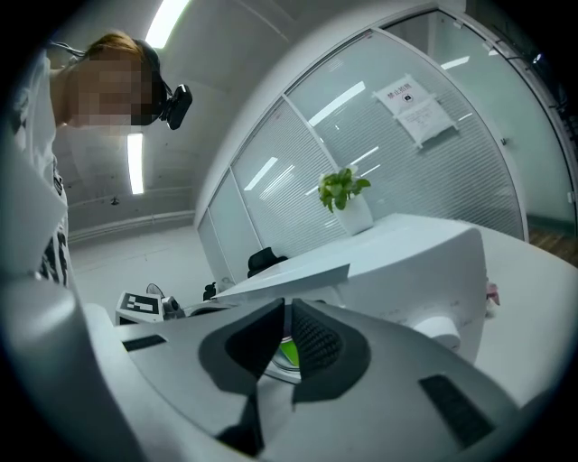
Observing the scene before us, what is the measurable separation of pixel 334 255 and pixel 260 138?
1.54m

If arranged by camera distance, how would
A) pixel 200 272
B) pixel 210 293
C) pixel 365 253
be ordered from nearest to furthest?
pixel 365 253
pixel 210 293
pixel 200 272

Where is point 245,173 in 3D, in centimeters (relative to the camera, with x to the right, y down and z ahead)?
(-54.5, -68.6, 148.6)

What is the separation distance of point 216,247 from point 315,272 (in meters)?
2.68

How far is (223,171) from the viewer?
173.8cm

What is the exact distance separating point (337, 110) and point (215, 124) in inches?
82.01

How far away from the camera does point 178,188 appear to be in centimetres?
240.2

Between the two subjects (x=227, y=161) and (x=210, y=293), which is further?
(x=210, y=293)

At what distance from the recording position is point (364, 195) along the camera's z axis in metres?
0.82

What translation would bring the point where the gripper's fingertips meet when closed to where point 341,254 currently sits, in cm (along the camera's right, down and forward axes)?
(6.9, -2.5, 5.3)

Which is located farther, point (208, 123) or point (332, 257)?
point (208, 123)

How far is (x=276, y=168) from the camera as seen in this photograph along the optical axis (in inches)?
47.00

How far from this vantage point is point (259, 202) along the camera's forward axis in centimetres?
141.2

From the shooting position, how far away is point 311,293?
14.2 centimetres

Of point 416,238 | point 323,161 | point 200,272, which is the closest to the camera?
point 416,238

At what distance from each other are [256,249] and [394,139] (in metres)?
1.62

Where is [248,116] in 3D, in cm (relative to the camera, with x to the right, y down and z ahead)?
(-50.3, -135.8, 128.4)

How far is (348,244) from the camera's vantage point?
0.677 feet

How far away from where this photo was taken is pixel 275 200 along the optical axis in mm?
1275

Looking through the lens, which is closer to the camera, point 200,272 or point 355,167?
point 355,167

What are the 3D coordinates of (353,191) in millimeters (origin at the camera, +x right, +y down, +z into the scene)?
(110, -71, 223)

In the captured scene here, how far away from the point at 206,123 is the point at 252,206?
2005mm

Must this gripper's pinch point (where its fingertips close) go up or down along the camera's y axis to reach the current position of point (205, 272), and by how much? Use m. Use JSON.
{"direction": "down", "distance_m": 0.913}

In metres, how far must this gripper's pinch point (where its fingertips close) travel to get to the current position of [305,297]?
0.05

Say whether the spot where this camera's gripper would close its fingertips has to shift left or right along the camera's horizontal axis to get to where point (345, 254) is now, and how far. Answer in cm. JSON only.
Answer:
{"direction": "right", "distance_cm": 7.1}

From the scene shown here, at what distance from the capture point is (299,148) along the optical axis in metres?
1.02

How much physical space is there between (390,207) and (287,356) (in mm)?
912
